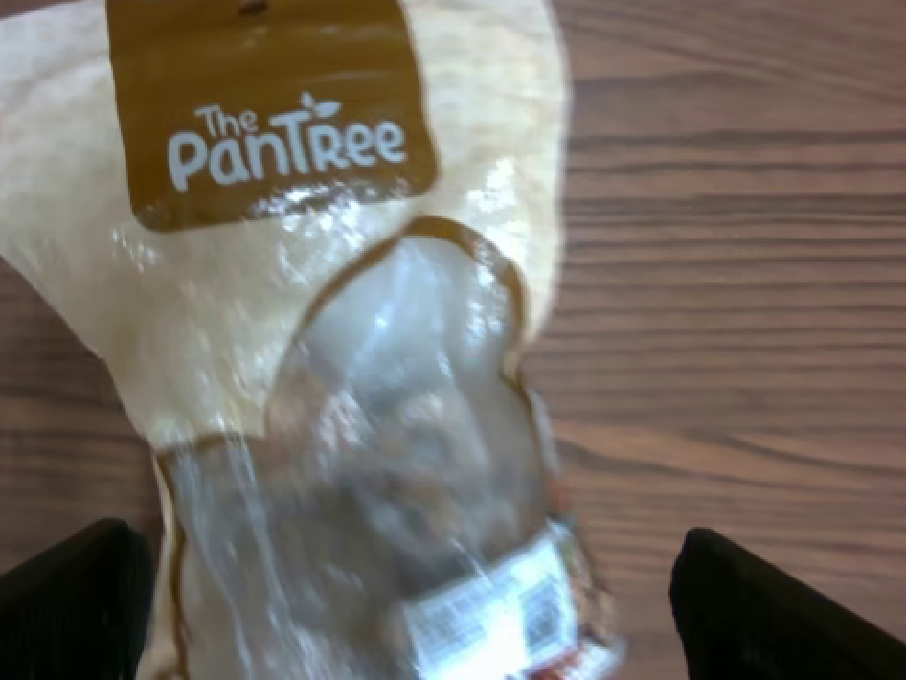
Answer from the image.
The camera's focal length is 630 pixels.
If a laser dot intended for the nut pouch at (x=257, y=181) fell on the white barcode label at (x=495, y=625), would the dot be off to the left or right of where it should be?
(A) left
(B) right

B

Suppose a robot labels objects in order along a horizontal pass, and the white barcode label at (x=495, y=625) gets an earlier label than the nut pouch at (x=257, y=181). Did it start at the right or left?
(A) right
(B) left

A

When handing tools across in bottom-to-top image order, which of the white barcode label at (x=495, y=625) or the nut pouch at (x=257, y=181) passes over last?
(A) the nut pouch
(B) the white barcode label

A

